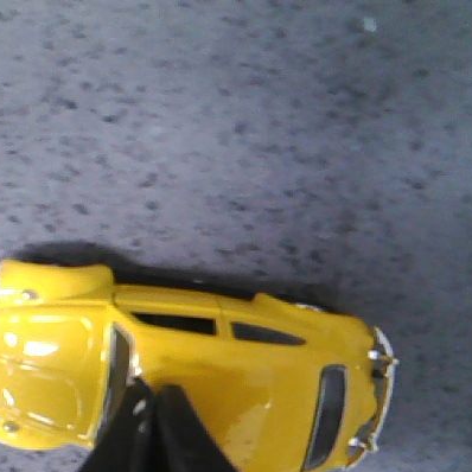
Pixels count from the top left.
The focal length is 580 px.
How far am I from the yellow beetle near 286,382, measured at the fingertips in inches? Round it. Number only.
1
